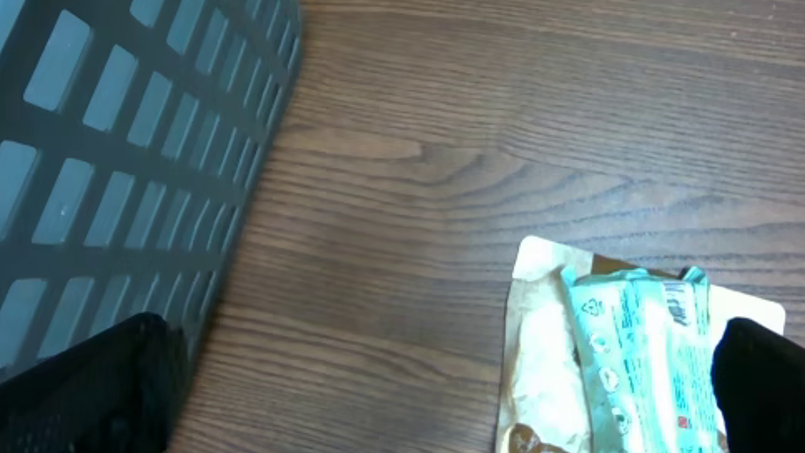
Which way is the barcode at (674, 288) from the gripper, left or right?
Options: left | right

right

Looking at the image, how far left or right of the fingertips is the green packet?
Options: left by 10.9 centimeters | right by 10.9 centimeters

right by 10.9 centimeters

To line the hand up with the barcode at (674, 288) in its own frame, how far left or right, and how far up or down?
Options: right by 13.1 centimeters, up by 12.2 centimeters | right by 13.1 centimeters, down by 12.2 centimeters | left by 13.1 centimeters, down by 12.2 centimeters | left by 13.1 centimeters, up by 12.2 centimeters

right by 13.1 centimeters, down by 12.2 centimeters

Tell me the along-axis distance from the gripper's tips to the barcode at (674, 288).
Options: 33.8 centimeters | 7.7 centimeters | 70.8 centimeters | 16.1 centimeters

16.1 centimeters

